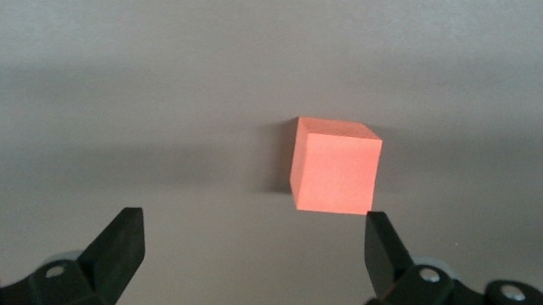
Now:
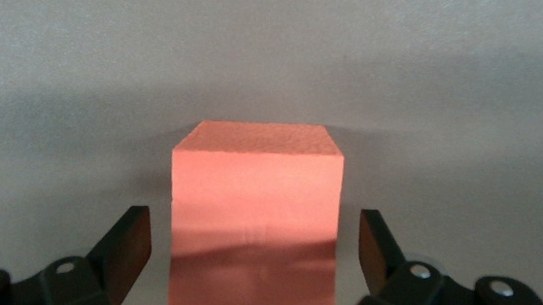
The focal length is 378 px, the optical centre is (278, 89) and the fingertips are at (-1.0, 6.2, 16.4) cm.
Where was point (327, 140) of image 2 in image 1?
[366, 130]
